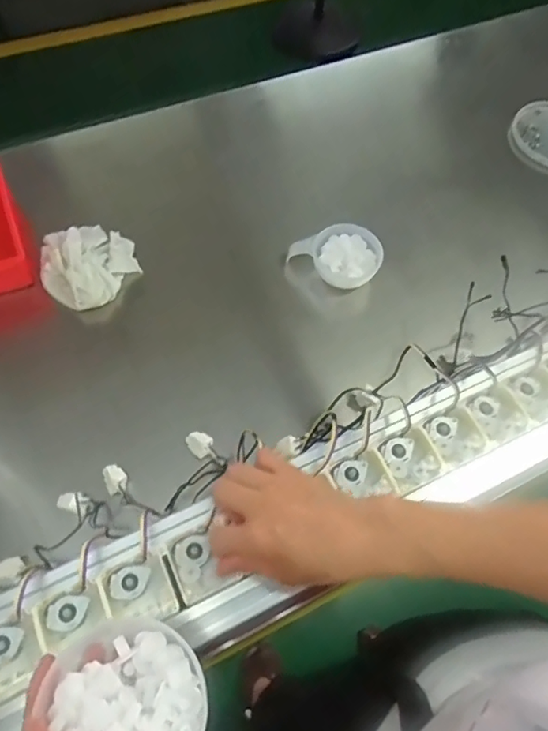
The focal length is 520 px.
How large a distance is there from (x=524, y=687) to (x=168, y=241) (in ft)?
4.549

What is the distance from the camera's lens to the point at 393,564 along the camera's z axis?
1.172 feet

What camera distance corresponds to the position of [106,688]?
0.307 meters

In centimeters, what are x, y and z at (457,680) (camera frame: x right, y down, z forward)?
(14.0, 24.0, 39.8)

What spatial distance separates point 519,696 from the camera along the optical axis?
24.7cm

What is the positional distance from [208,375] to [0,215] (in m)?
0.926

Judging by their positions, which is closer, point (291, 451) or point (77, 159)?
point (291, 451)

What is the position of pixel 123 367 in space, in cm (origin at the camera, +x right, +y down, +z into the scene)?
(-45.3, 0.6, 156.6)

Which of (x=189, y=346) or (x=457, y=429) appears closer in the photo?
(x=457, y=429)

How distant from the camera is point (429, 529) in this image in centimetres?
36.0

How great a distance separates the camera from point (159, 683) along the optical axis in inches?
12.15

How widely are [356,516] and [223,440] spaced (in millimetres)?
1257

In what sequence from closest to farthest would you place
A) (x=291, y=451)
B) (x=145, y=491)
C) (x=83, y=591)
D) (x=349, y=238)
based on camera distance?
1. (x=83, y=591)
2. (x=291, y=451)
3. (x=349, y=238)
4. (x=145, y=491)

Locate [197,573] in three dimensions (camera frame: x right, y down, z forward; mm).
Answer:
(-62, 168, 421)

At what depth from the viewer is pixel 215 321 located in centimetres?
153.0

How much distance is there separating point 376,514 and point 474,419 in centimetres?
17.6

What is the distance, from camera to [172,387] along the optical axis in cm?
161.6

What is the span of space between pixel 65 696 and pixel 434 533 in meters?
0.251

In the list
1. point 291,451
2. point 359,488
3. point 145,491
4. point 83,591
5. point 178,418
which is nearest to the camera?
point 83,591

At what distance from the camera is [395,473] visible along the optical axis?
1.547ft

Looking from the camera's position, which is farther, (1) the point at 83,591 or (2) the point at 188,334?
(2) the point at 188,334

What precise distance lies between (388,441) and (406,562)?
144 millimetres

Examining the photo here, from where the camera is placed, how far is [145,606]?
1.374 feet
